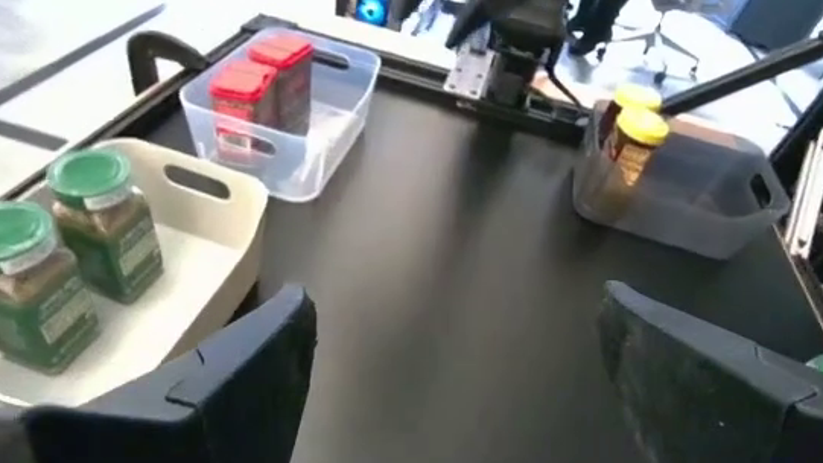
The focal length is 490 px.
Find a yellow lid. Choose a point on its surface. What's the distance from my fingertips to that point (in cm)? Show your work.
Where the fingertips would meet: at (454, 310), depth ≈ 11.0 cm
Yellow lid: at (642, 125), depth ≈ 48.3 cm
Forward = object depth - fingertip depth = 48.3 - 11.0 = 37.3 cm
Right of the fingertips ≈ 22.0 cm
Down from the fingertips ≈ -11.6 cm
Total distance = √(forward² + right² + down²) = √(37.3² + 22.0² + (-11.6)²) = 44.8 cm
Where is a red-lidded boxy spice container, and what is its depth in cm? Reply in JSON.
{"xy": [285, 51], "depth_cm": 51.5}
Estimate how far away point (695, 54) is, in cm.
332.4
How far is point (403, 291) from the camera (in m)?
0.421
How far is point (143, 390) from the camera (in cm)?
6.2
